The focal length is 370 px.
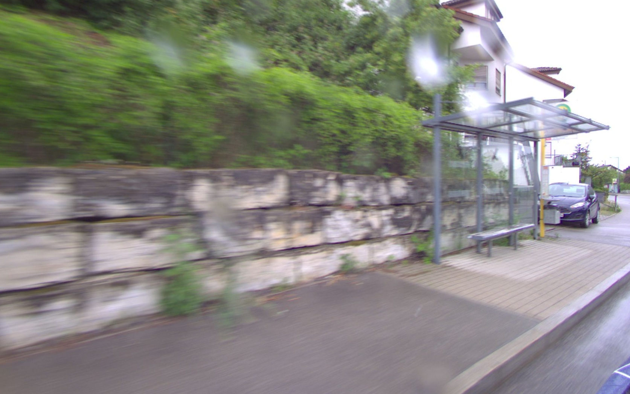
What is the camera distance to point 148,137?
4597 mm

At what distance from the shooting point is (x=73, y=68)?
361cm

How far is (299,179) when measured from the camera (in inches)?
198

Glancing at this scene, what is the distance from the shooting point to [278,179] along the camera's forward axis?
4882mm

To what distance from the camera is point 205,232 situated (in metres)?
4.15

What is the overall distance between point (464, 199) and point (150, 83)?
6287 millimetres

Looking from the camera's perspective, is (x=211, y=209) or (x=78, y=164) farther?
(x=211, y=209)

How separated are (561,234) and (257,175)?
8.71 meters

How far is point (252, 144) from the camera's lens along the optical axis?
533cm

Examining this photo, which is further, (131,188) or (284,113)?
(284,113)

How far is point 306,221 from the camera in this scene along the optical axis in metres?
4.94

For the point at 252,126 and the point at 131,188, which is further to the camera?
the point at 252,126

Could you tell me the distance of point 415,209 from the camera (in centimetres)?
653

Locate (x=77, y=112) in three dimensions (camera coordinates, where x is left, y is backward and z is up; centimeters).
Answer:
(232, -371, 79)

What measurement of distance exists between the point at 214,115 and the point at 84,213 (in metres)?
1.91

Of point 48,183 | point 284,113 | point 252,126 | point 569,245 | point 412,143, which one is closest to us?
point 48,183

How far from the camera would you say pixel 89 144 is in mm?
3905

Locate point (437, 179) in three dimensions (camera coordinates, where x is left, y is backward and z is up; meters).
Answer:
(-2.35, -7.10, 0.32)

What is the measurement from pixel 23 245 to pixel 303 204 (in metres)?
2.94

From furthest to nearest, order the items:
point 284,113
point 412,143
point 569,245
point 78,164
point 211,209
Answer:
point 569,245 → point 412,143 → point 284,113 → point 211,209 → point 78,164

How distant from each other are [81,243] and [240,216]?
1572 mm

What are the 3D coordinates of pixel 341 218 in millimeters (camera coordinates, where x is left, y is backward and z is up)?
(-386, -5362, -294)

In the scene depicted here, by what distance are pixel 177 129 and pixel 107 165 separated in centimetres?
88
